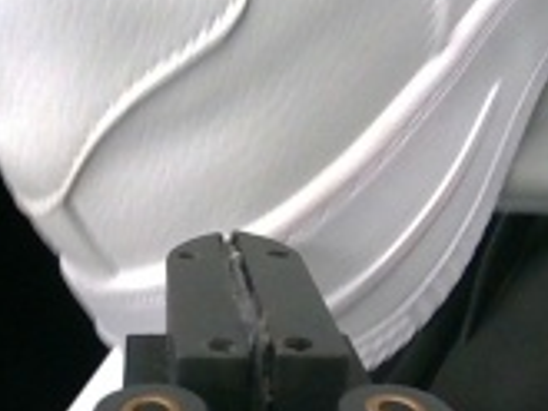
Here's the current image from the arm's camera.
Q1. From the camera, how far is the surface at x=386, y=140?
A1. approx. 129 mm

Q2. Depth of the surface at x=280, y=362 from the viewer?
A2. approx. 82 mm

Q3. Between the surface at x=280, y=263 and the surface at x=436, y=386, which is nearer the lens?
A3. the surface at x=280, y=263

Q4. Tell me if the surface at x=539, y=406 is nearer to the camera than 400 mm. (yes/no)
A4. yes

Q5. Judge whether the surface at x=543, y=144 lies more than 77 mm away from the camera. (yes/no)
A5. yes

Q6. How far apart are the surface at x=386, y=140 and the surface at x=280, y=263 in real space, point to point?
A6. approx. 33 mm

